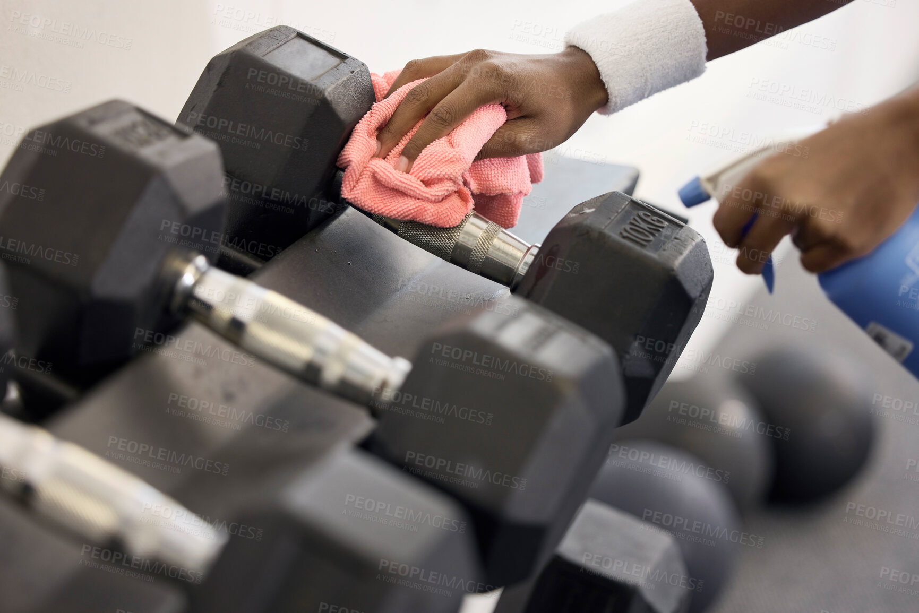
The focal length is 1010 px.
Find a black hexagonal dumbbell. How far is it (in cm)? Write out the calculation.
Location: (564, 273)
Edges: (197, 85), (696, 321)
Span in pixels = √((696 - 197)² + (321 - 85)²) = 552 px
Actual span ≈ 28.4 cm
Depth = focal length × actual span / span in pixels = 1010 × 28.4 / 552 = 52.0 cm
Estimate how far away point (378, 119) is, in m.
0.552
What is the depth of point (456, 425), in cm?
39.8
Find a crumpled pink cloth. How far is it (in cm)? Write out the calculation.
Location: (436, 169)
Edges: (342, 153), (540, 180)
Span in pixels = √((540 - 342)² + (180 - 153)²) = 200 px
Actual span ≈ 10.7 cm
Depth = focal length × actual span / span in pixels = 1010 × 10.7 / 200 = 54.0 cm
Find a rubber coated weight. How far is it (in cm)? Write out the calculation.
Location: (506, 428)
Edges: (504, 585), (512, 298)
Span in pixels = √((512 - 504)² + (585 - 298)²) = 287 px
Actual span ≈ 11.3 cm
Depth = focal length × actual span / span in pixels = 1010 × 11.3 / 287 = 39.8 cm
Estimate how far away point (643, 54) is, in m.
0.620
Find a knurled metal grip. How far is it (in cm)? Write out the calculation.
Location: (284, 333)
Edges: (170, 265), (398, 388)
Span in pixels = √((398 - 170)² + (388 - 265)²) = 259 px
Actual span ≈ 11.0 cm
Depth = focal length × actual span / span in pixels = 1010 × 11.0 / 259 = 42.9 cm
